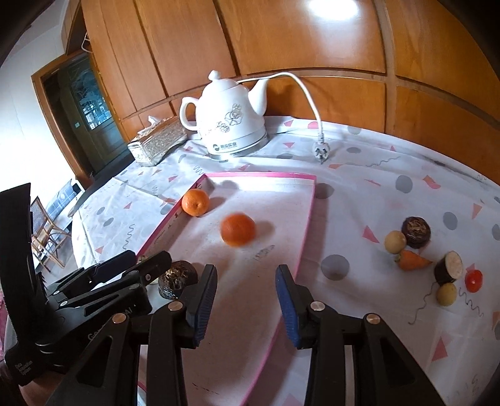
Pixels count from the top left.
If the large orange at (237, 227) shifted slightly left in the frame, would the horizontal distance between the large orange at (237, 227) and the carrot shrink? Answer in JSON.
=> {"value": "no"}
In standard image coordinates, is the x value of the carrot greater than half the image width? Answer in JSON.
=> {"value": "yes"}
If the left and right halves of the photo were swapped, would the tan round fruit at (394, 241) end up in the left half? Answer in JSON.
=> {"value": "yes"}
For someone standing opposite the camera and facing it, is the tan round fruit at (394, 241) to their right or left of the large orange at (237, 227)? Answer in JSON.
=> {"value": "left"}
